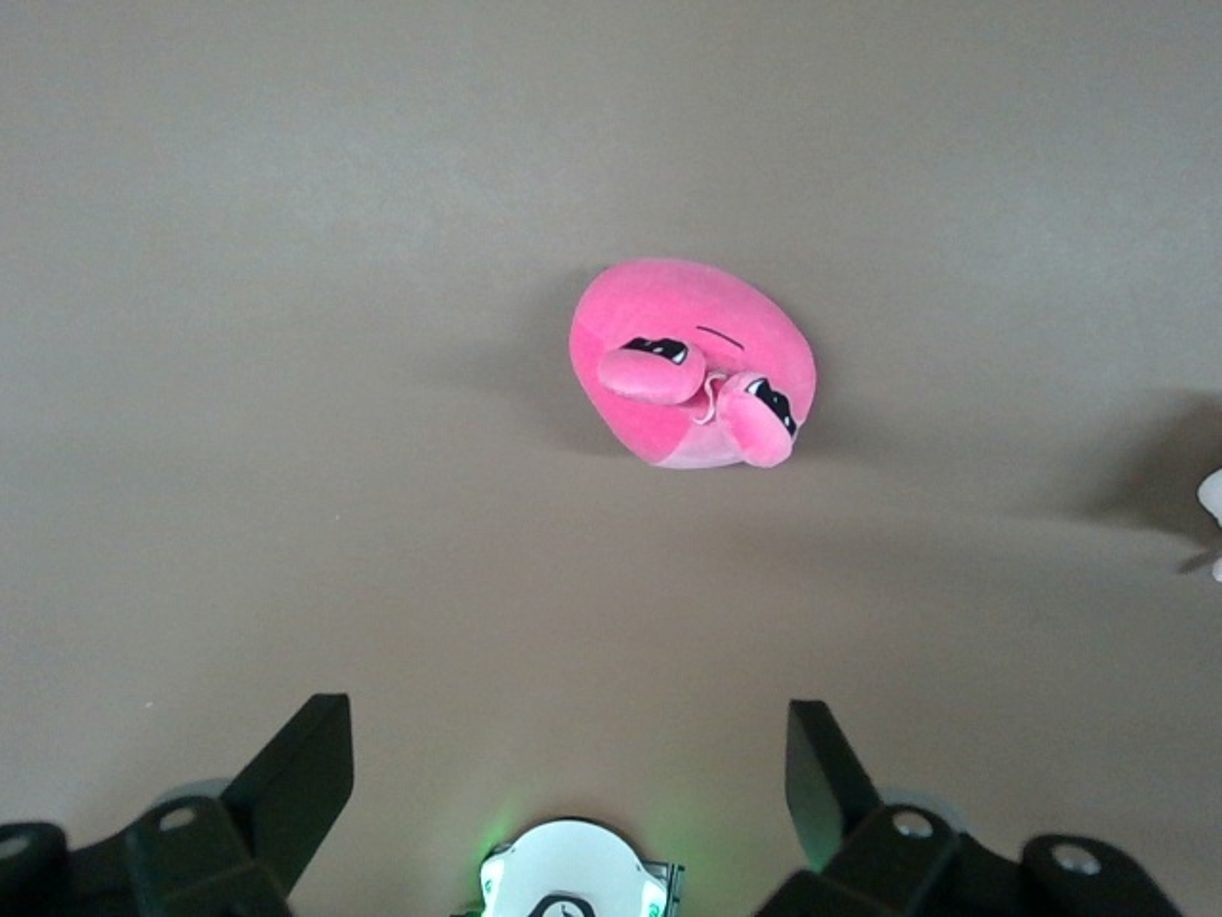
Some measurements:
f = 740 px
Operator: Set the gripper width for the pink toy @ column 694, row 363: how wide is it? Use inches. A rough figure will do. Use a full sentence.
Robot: The real-world width of the pink toy @ column 694, row 363 is close to 7 in.
